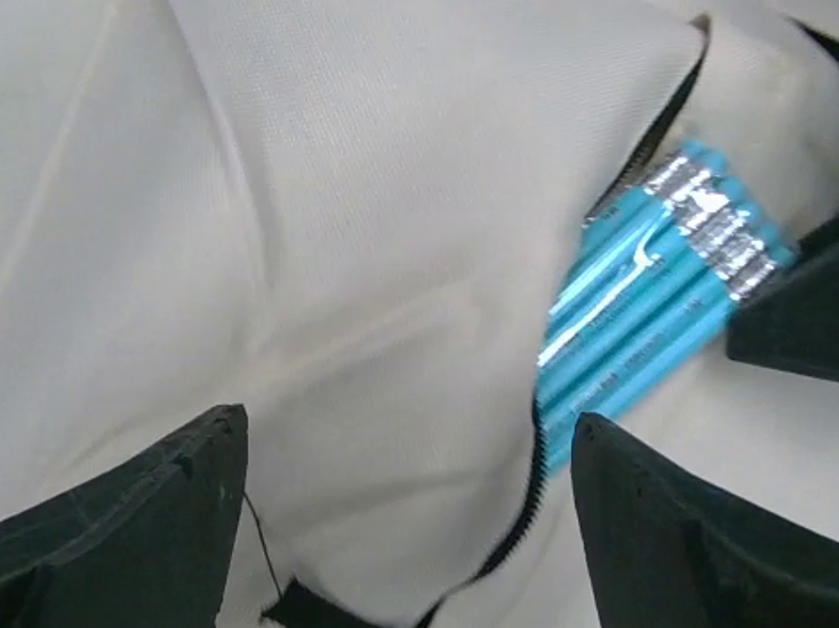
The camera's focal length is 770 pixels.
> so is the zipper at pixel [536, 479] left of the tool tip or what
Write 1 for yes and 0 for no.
0
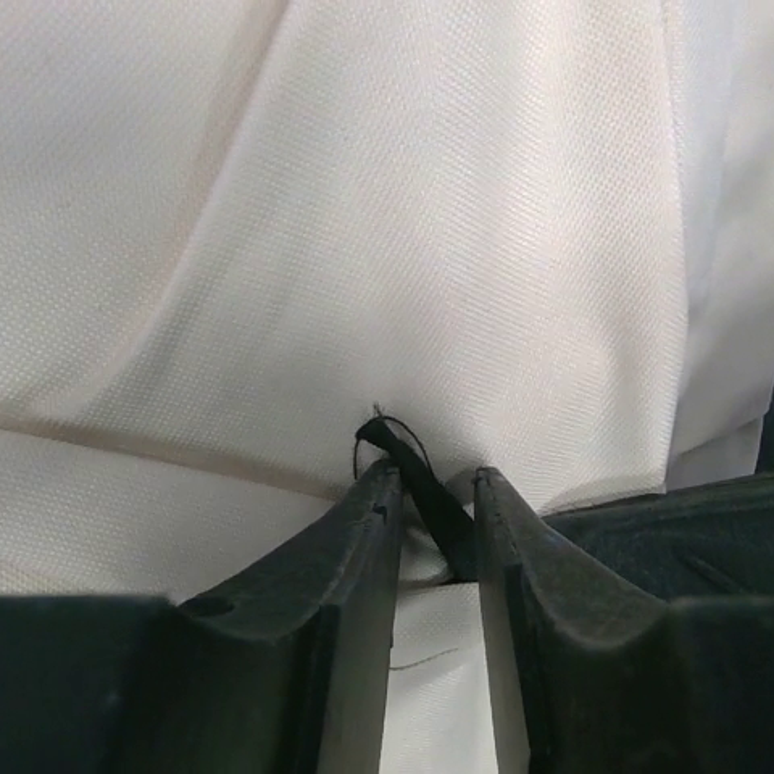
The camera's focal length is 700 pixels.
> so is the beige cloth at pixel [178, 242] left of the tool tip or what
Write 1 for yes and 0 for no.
1
